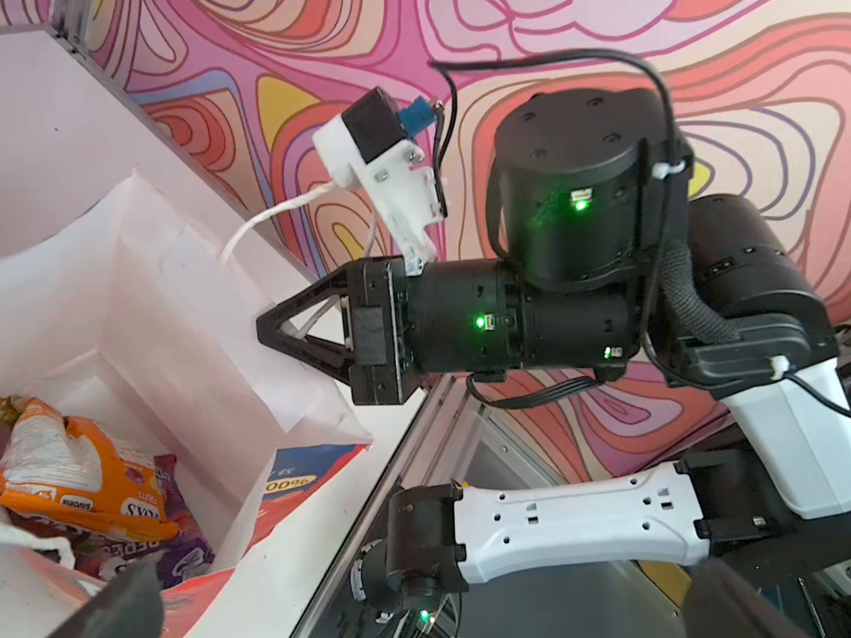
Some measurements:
If the camera stays put, does the orange pouch @ (79, 471) need to go right or left to end up horizontally centred?
A. right B. left
=> A
Would advancing the gripper 100 millimetres along its pointing direction leave the fingertips short of the point level with the orange pouch @ (79, 471)?
A. Yes B. No
=> A
Which direction in the image should the purple pouch @ (181, 557) move to be in line with the gripper? Choose right or left.
A. right B. left
=> A
